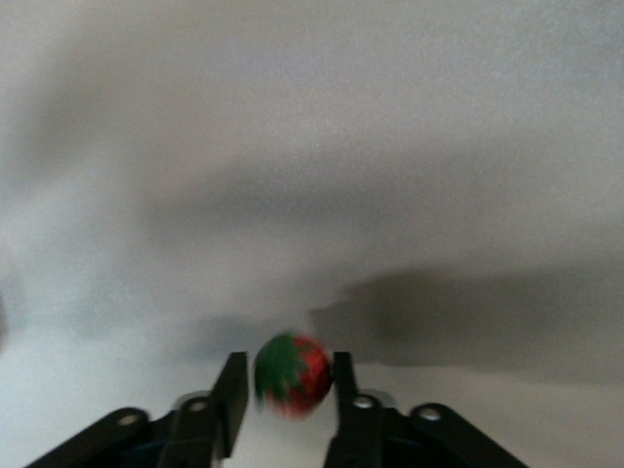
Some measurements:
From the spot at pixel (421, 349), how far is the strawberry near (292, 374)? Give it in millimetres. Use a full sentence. The spot at pixel (421, 349) and the strawberry near (292, 374) sit about 60 millimetres from each other.
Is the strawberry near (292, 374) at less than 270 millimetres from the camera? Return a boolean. true
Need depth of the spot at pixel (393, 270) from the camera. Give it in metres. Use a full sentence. The spot at pixel (393, 270) lies at roughly 0.16 metres from the camera.
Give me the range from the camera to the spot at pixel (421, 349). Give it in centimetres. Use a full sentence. The camera sees the spot at pixel (421, 349) at a depth of 16 centimetres.
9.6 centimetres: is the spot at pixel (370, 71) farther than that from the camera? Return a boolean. true
